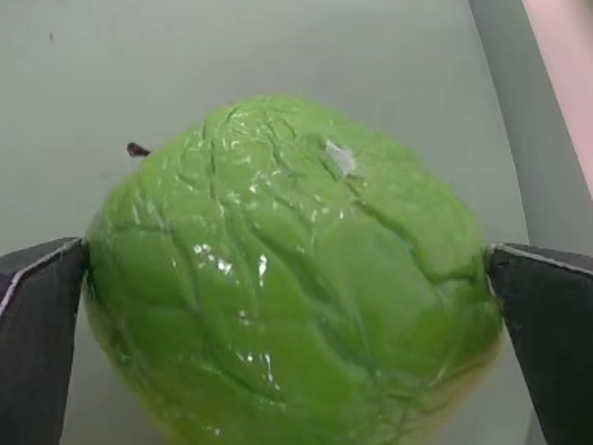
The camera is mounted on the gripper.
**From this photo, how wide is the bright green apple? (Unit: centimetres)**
5.7

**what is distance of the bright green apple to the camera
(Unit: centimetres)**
8.1

